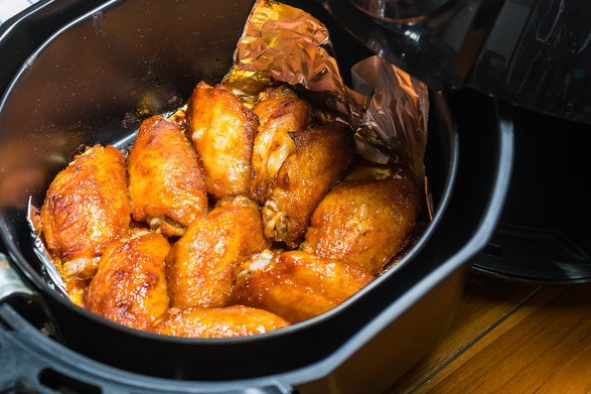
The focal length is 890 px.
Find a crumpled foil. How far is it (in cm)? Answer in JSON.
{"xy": [319, 74], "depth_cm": 48.6}
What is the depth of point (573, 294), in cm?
45.1
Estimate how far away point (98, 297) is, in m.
0.409
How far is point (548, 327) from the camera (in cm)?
44.1
